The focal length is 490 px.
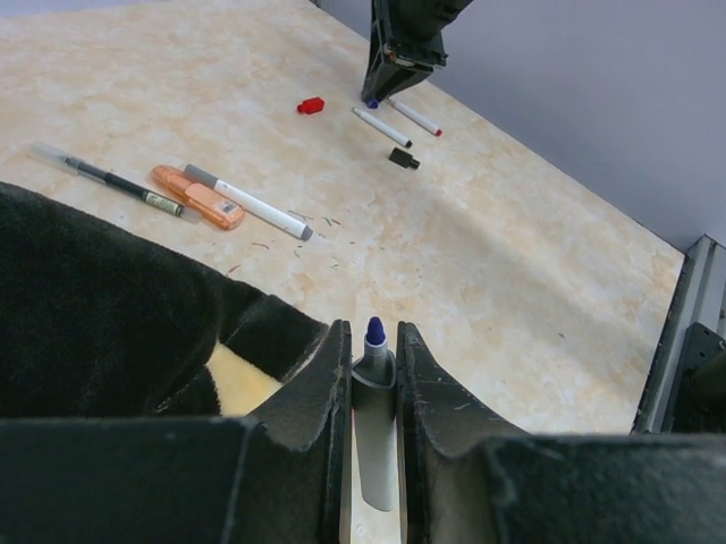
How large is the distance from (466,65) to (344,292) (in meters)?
0.512

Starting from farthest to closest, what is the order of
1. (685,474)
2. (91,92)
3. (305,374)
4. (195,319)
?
1. (91,92)
2. (195,319)
3. (305,374)
4. (685,474)

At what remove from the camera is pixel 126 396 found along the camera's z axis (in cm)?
19.1

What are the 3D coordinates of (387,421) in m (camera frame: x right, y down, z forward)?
(0.006, 0.038, 0.124)

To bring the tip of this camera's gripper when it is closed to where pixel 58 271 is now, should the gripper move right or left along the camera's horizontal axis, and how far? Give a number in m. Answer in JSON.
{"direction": "left", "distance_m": 0.109}

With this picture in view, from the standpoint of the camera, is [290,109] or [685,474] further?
[290,109]

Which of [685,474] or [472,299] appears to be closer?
[685,474]

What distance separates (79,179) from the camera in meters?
0.391

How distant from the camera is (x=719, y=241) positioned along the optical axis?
0.653m

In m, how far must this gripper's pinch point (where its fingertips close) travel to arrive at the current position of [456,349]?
0.261

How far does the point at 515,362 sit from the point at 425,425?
355 mm

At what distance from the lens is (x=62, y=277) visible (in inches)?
6.73

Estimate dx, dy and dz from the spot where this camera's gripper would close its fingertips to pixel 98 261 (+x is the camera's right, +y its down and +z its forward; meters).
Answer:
(-0.104, -0.023, 0.038)

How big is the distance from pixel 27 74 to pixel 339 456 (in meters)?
0.527

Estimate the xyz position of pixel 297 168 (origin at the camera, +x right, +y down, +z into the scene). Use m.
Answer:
(-0.064, -0.102, 0.484)

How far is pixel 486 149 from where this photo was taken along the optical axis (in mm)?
627

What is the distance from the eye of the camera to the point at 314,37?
0.686 m

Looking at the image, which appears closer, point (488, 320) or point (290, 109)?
point (488, 320)

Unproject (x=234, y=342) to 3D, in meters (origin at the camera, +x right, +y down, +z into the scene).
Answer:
(-0.075, 0.042, 0.290)

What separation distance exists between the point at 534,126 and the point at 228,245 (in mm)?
533

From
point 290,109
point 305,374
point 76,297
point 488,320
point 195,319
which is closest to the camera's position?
point 305,374

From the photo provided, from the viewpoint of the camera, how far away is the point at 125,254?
0.201 meters

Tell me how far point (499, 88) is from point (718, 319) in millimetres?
431

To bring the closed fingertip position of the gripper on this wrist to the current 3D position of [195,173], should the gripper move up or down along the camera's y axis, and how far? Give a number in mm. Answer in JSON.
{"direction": "up", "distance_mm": 103}

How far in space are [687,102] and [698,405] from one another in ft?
1.295

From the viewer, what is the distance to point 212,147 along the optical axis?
465 mm

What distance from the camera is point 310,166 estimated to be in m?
0.494
